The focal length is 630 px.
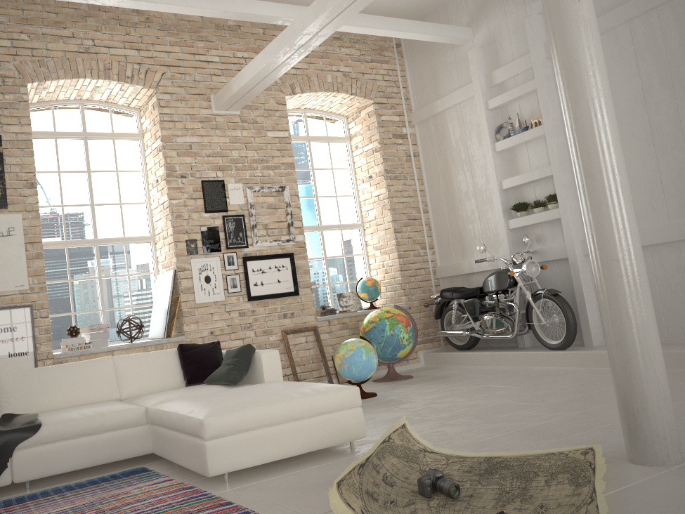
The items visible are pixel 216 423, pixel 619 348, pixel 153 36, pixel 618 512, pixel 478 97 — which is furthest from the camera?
pixel 478 97

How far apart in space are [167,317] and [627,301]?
4.80 meters

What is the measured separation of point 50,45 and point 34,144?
3.76 ft

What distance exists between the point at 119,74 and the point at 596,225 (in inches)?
215

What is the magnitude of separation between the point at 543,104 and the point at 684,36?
1.45 metres

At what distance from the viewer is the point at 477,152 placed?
8431mm

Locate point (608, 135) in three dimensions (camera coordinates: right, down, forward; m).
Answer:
(1.33, -0.62, 3.40)

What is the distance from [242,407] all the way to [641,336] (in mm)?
2167

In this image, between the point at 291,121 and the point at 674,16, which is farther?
the point at 291,121

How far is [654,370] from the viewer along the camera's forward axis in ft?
10.9

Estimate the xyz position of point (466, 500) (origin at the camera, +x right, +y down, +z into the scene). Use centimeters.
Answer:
(56, 112, 302)

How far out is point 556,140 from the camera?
7.32m

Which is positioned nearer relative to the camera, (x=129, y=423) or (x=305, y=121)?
(x=129, y=423)

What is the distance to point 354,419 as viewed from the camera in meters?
4.18

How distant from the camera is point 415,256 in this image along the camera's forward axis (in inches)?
352

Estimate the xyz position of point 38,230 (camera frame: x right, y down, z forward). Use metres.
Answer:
(-3.12, -0.27, 6.11)

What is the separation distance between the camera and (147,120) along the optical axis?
7.39 m

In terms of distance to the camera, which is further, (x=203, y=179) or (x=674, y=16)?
(x=203, y=179)

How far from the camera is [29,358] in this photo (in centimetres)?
588

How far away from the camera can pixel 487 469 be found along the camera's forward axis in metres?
3.48

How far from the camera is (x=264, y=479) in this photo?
12.2 feet

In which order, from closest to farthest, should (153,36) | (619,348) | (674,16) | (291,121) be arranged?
(619,348) < (674,16) < (153,36) < (291,121)

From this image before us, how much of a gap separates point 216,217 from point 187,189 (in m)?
0.48
